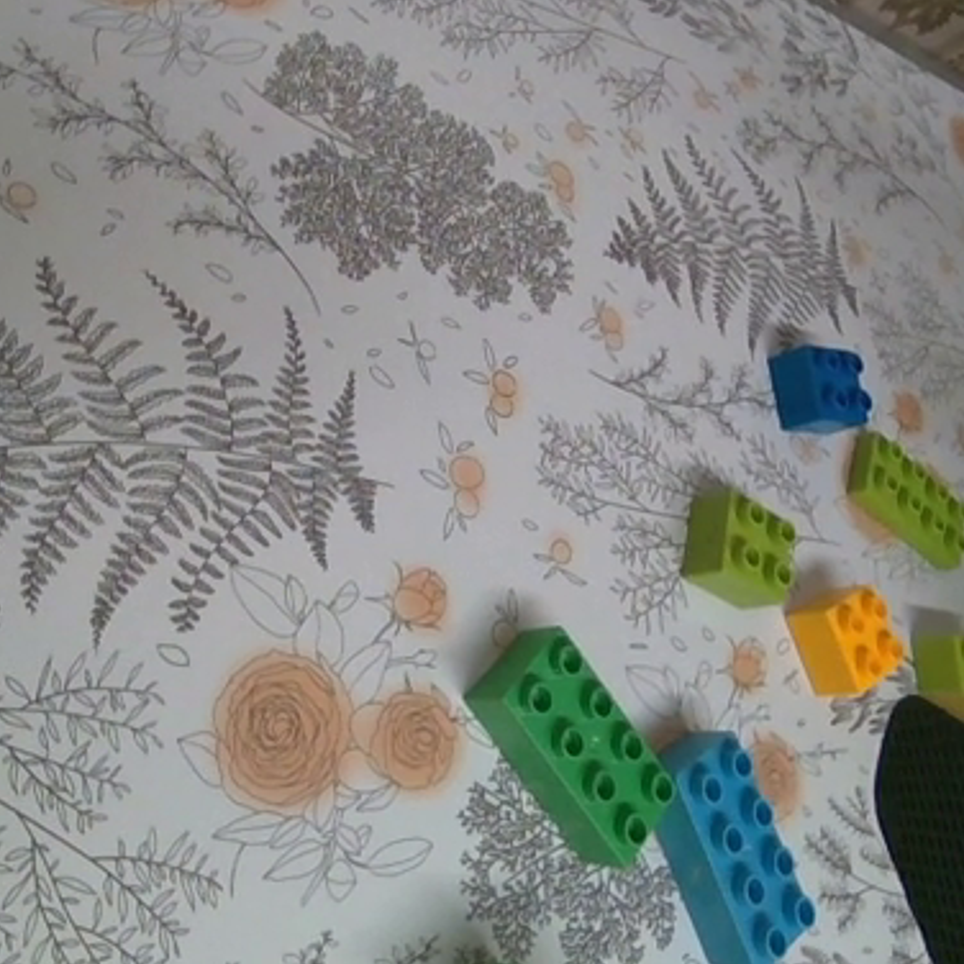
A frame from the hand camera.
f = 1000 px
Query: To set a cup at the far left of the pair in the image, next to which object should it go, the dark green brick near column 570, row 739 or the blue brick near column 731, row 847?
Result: The dark green brick.
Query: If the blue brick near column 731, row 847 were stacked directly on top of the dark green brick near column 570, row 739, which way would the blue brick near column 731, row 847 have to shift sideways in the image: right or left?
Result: Left.
